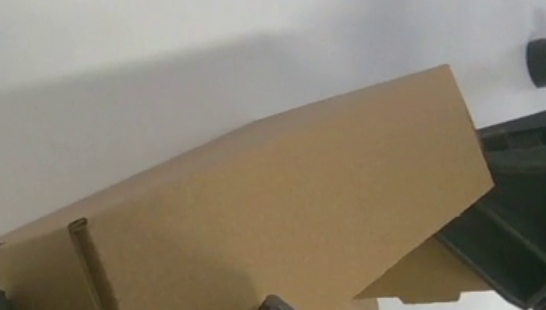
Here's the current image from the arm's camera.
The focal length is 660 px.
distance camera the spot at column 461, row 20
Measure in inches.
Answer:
19.6
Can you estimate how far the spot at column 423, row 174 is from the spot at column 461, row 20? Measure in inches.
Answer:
12.4
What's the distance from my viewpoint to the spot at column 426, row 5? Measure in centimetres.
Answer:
46.0
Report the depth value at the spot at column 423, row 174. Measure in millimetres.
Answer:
210
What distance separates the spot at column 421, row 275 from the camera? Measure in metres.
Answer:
0.308
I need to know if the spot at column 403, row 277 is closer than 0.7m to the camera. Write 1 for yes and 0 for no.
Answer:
1
